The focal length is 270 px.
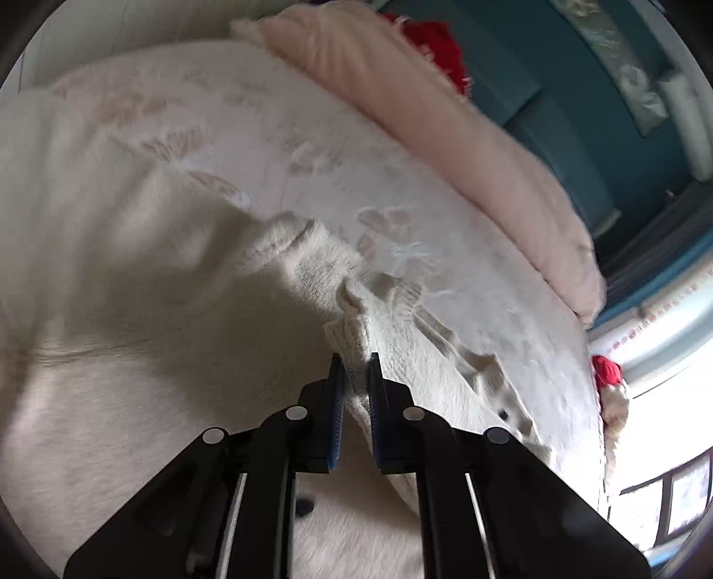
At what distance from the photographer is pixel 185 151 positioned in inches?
7.19

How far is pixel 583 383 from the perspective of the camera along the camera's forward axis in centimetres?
68.0

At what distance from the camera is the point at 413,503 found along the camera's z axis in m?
0.15

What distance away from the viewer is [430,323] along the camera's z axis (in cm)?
26.2

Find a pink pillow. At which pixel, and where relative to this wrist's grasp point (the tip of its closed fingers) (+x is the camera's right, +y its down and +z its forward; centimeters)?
[446,125], offset (21.0, -41.7, 39.5)

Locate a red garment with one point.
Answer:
[436,50]

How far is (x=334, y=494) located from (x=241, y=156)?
28.1 cm

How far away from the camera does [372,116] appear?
0.51 meters

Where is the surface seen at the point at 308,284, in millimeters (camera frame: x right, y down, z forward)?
(-31, -5, 183)

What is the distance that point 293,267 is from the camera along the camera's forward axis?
175 mm

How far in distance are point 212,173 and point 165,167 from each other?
0.04 metres

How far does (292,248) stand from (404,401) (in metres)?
0.12

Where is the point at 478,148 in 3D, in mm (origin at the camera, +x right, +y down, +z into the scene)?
(302, -353, 560)

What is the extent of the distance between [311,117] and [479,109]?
1.27 metres

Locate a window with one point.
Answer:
(669,423)

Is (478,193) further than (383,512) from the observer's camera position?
Yes

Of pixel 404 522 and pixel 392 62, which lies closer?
pixel 404 522

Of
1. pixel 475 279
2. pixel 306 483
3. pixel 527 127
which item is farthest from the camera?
pixel 527 127

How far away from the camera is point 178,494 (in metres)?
0.04

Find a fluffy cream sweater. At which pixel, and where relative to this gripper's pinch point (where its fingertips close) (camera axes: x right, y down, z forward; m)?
(178,348), offset (-0.094, -0.005, -0.007)

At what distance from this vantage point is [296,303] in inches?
6.74
